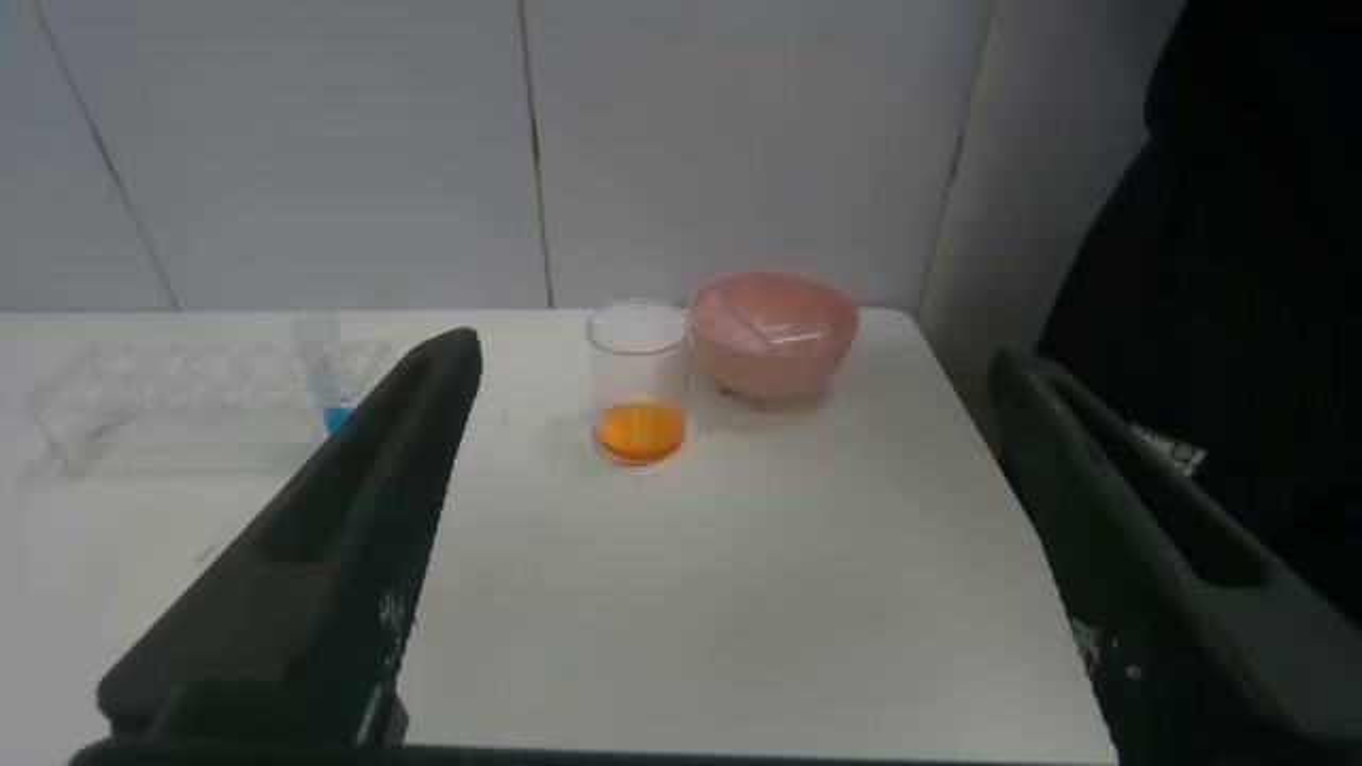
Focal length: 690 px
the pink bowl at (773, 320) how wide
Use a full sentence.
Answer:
The span of the pink bowl at (773, 320) from edge to edge is 14.0 cm.
